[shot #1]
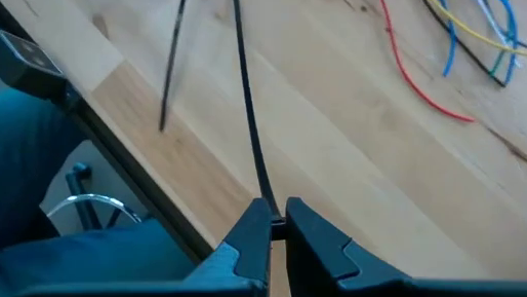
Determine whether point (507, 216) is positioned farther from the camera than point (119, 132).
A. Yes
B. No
B.
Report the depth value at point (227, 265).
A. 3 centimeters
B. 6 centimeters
B.
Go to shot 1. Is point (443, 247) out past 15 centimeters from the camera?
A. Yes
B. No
A.
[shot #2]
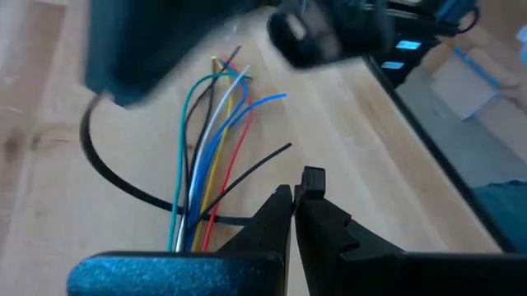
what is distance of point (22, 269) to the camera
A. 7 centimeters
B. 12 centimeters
B.
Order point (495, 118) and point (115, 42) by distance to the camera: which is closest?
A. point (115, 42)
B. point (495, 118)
A.
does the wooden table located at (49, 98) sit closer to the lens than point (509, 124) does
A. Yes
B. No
A.
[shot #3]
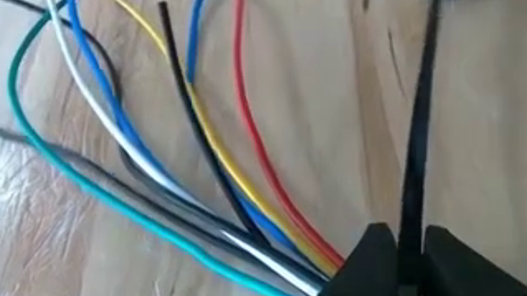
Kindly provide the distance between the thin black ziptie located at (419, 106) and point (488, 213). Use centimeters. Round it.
4 centimeters
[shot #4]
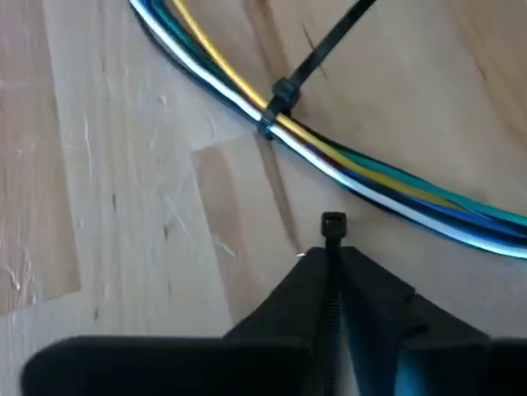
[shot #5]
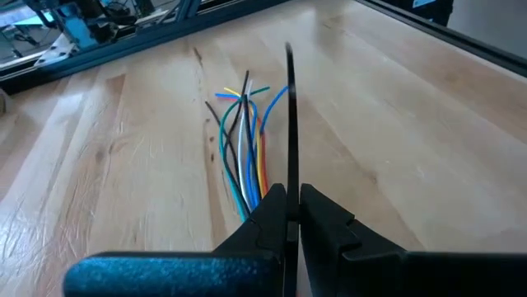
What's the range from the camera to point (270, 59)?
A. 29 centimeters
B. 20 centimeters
A.
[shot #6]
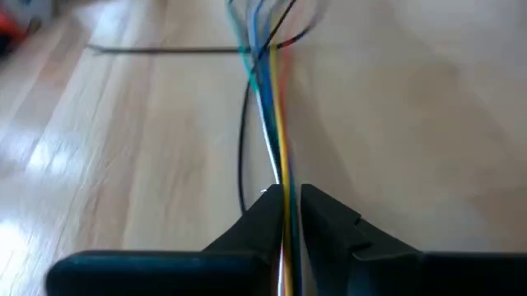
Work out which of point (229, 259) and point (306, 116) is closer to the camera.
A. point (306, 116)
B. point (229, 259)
B.
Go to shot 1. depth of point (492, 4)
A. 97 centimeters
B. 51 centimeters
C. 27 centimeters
C.
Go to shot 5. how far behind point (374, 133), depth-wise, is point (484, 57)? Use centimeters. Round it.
3 centimeters
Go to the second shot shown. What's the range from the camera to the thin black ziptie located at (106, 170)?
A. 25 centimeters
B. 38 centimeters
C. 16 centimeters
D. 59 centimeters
C.
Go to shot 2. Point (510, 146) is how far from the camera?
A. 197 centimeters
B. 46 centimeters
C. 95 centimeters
A.
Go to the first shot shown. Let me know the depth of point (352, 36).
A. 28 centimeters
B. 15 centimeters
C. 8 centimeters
A.
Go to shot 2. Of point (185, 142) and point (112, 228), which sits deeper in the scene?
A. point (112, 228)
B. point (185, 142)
B.
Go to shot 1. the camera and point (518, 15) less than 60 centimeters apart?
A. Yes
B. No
A.
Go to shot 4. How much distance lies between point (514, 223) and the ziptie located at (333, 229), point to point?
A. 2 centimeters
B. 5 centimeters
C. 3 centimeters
B.
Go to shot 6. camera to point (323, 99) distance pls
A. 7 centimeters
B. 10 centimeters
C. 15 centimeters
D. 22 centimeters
C.
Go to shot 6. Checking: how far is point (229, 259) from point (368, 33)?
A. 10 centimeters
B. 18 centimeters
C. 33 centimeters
B.
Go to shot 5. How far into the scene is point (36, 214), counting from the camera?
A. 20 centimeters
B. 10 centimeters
A.
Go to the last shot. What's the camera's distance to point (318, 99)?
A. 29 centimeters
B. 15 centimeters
B.
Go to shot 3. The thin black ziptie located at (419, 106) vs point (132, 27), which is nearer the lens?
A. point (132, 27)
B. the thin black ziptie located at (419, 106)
B.
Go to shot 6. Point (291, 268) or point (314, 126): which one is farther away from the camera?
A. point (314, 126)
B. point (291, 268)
A.
